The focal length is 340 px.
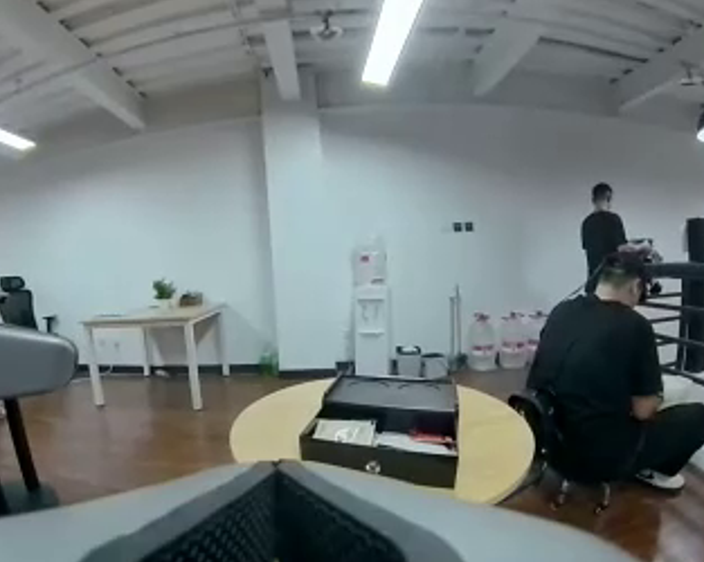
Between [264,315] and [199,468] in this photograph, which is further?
[264,315]

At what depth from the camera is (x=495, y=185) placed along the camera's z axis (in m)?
3.324

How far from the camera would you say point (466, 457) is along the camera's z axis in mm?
510

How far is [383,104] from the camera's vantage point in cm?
319.2

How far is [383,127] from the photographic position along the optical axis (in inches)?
127.23

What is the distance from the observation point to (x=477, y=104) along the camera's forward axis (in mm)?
3251

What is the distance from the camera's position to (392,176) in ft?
10.675

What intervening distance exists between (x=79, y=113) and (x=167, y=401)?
10.828 feet

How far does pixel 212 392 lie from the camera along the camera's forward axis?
2662 mm

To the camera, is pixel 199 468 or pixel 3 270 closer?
pixel 199 468

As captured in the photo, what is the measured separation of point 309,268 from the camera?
3.066 metres

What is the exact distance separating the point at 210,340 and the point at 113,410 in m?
1.191

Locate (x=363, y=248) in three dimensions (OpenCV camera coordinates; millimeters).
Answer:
(103, -289, 3061)

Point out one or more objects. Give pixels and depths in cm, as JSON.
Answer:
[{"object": "box", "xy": [387, 423], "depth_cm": 57.5}]

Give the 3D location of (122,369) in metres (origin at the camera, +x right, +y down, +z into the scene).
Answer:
(-2.471, 0.975, 3.090)

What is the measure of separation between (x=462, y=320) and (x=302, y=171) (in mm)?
2049

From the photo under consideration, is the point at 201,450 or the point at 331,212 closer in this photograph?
the point at 201,450

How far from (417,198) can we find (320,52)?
1.617m
